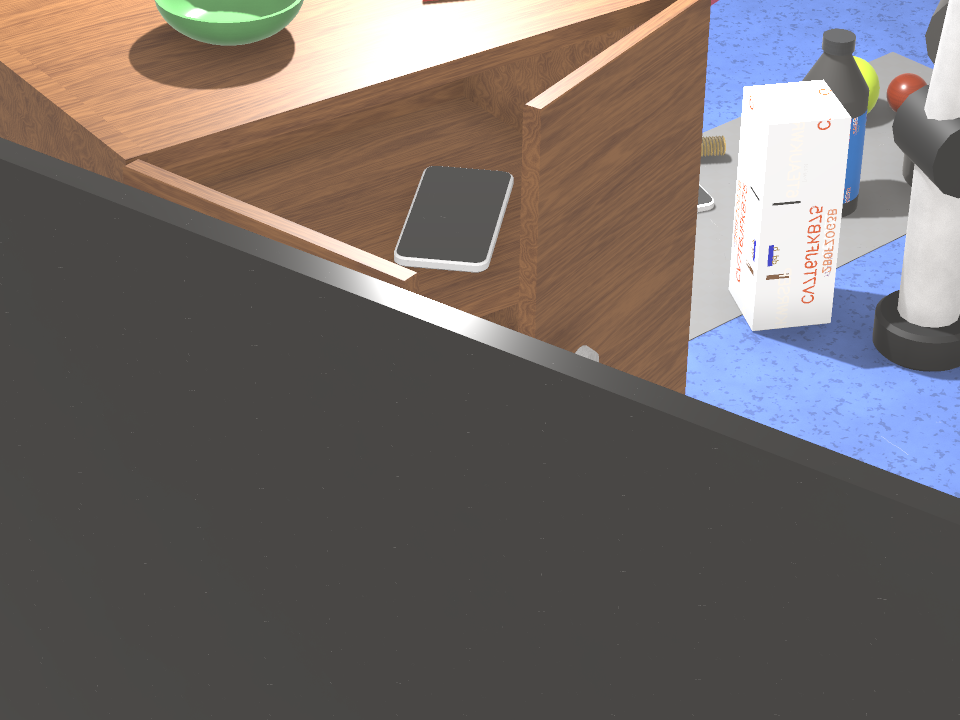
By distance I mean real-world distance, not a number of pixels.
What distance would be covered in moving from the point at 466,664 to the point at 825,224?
31.58 inches

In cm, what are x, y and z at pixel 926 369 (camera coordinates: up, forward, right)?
(-0.8, 213.9, 37.8)

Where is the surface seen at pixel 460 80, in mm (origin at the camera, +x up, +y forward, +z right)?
(231, 2088, -16)

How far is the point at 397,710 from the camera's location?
1.523 metres

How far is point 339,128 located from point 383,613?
0.641 metres

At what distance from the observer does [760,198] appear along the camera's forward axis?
2129 mm

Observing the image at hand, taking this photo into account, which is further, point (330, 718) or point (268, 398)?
point (330, 718)

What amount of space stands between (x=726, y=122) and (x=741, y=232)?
35.9 cm

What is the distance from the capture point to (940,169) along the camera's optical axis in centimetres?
203.7

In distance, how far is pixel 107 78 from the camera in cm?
167.7

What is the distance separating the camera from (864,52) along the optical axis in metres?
2.670

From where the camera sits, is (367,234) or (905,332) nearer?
(367,234)

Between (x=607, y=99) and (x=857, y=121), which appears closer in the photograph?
(x=607, y=99)

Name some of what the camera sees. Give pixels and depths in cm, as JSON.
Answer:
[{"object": "bowl", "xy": [228, 19], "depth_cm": 174.7}, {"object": "box", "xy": [788, 204], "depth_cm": 213.1}]

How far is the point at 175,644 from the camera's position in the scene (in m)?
1.626

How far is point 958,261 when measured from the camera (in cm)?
210.9

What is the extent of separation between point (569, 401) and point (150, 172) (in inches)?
14.80

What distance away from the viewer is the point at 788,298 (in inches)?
85.93
